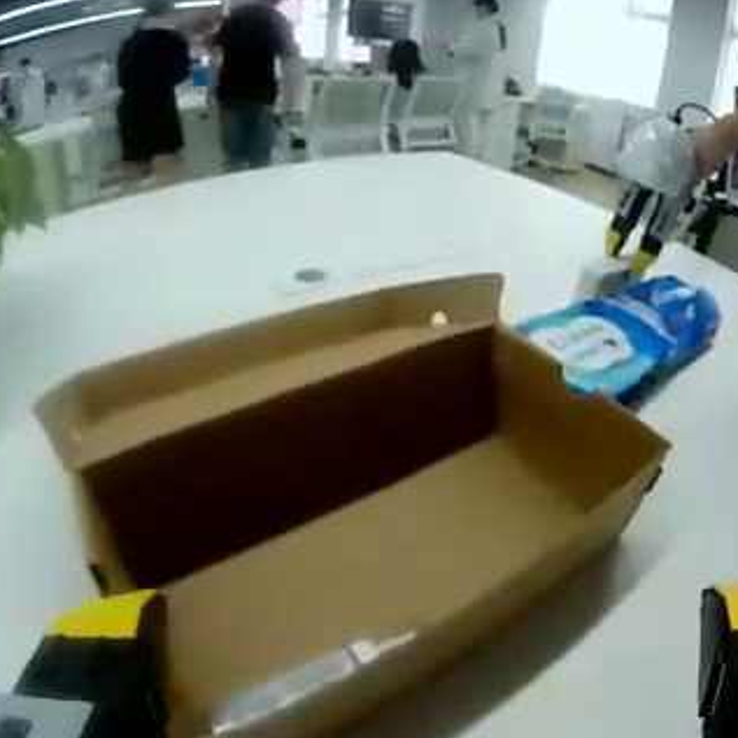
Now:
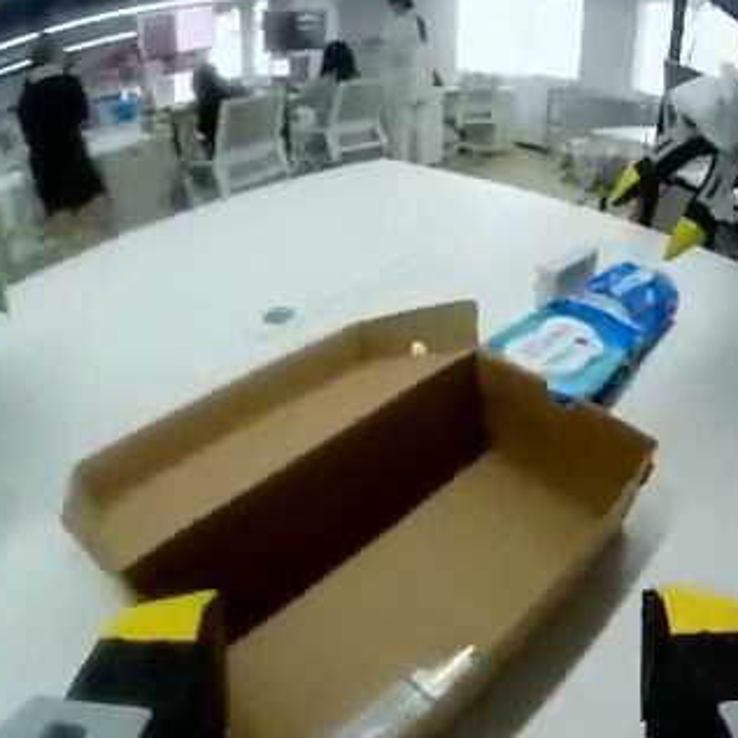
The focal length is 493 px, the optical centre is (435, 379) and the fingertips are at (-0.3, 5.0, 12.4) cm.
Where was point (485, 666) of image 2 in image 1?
[426, 648]
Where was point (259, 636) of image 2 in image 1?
[212, 573]
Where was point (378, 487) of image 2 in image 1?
[369, 447]
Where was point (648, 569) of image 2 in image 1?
[644, 582]
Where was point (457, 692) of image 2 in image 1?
[388, 668]
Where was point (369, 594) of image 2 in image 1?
[334, 554]
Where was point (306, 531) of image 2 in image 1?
[284, 476]
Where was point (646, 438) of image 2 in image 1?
[658, 438]
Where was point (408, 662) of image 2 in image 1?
[355, 632]
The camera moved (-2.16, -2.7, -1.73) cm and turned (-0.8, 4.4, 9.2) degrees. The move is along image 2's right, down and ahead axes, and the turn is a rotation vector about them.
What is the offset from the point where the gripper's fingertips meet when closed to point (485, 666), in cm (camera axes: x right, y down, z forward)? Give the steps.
In image 1: (426, 648)
Lens distortion: significant, but it mostly cancels in the depth
Corrected for the turn = (426, 648) rotated by (0.8, -4.4, -9.2) degrees = (431, 640)
Shift in x = 431 - 485 = -54 px
Pixels from centre = 431 - 435 = -4 px
Depth = (focal length × move right - pixels from centre × move ahead) / shift = (493 × (-2.16) - (-4) × (-1.73)) / (-54) = (-1064.88 - 6.92) / (-54) = -1071.8 / (-54) = 19.8 cm
Right of the camera ≈ 2.3 cm
Down from the camera ≈ 13.2 cm
From the fingertips = (right, down, depth) - fingertips = (2.3, 13.2, 19.8) - (-0.3, 5.0, 12.4) = (2.6, 8.2, 7.4) cm
If I closed now, would that point be between the fingertips? no
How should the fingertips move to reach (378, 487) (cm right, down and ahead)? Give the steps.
In image 1: (369, 447)
Lens distortion: small
Corrected for the turn = (369, 447) rotated by (0.8, -4.4, -9.2) degrees = (342, 454)
Shift in x = 342 - 378 = -36 px
Pixels from centre = 342 - 435 = -93 px
Depth = (focal length × move right - pixels from centre × move ahead) / shift = (493 × (-2.16) - (-93) × (-1.73)) / (-36) = (-1064.88 - 160.89) / (-36) = -1225.77 / (-36) = 34.0 cm
Right of the camera ≈ -4.0 cm
Down from the camera ≈ 7.6 cm
From the fingertips = (right, down, depth) - fingertips = (-4.0, 7.6, 34.0) - (-0.3, 5.0, 12.4) = (-3.7, 2.6, 21.6) cm
If I closed now, would that point be between the fingertips? no
